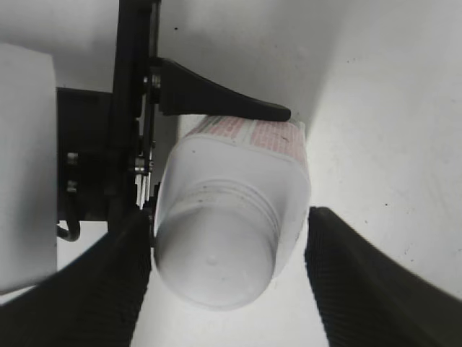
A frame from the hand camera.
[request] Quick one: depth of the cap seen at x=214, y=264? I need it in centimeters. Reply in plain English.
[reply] From the look of it, the cap seen at x=214, y=264 is 11.0 cm from the camera.
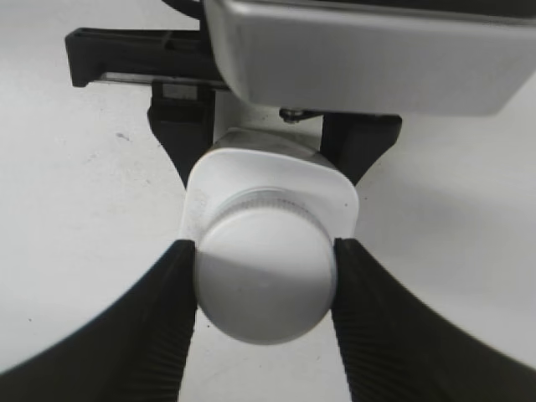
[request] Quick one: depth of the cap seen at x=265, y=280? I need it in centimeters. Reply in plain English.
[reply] From the look of it, the cap seen at x=265, y=280 is 10.6 cm from the camera.
